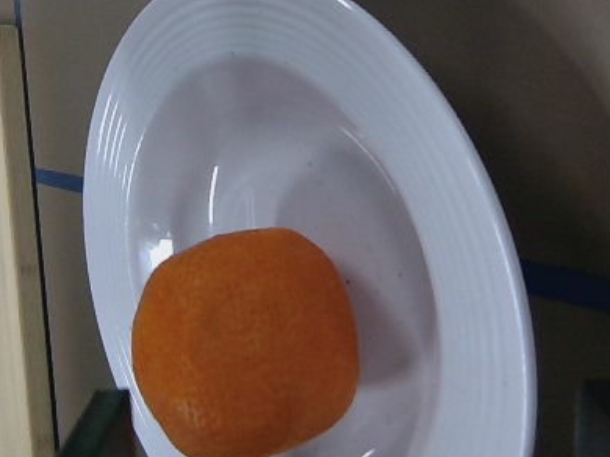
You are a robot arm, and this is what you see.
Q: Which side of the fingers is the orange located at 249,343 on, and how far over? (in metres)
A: left: 0.026 metres
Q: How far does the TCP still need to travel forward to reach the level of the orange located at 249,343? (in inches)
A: roughly 1.8 inches
